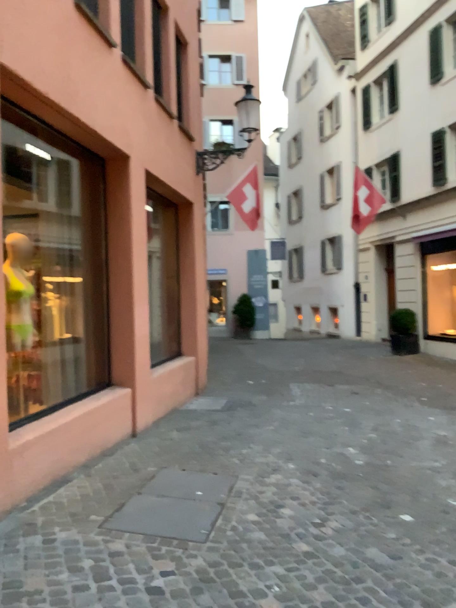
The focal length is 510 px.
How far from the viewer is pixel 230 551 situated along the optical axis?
3.00 m

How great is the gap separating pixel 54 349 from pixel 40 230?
111 centimetres

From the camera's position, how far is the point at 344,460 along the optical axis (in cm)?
477

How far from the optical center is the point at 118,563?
2.78 m

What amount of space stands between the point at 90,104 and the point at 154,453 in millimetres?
3311

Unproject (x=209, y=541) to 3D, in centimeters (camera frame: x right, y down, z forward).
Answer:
(-11, 149, 311)

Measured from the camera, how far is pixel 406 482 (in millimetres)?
4355

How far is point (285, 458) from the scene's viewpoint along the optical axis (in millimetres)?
4754

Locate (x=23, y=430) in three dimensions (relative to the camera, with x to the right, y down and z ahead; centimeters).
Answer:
(-140, 91, 351)

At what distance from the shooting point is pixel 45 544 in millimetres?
2963

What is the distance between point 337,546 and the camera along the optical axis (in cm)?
316

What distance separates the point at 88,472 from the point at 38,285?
170 cm

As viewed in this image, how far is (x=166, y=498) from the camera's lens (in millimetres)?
3746

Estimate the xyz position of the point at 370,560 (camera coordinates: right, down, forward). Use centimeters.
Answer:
(85, 156, 301)

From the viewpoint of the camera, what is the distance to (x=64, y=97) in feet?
14.0

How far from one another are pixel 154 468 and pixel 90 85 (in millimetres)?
3578
